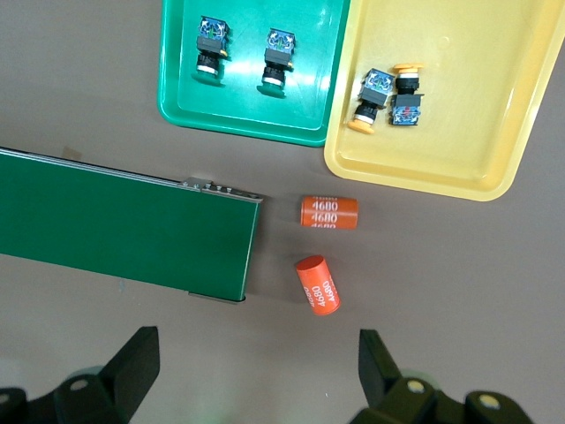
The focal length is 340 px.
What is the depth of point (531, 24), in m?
0.44
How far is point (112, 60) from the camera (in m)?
0.48
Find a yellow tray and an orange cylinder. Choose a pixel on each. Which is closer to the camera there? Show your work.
Yellow tray: pixel (487, 52), depth ≈ 45.0 cm
Orange cylinder: pixel (312, 269), depth ≈ 50.3 cm
Depths: 45.0 < 50.3
Answer: yellow tray
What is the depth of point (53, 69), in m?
0.49
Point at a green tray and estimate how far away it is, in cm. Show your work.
Pixel: (232, 108)
Opposite edges: (160, 62), (335, 73)
Size in pixels = √((335 - 160)² + (73 - 62)²) = 175 px
Physical size ≈ 23.8 cm
Distance = focal length × physical size / size in pixels = 340 × 23.8 / 175 = 46.2 cm
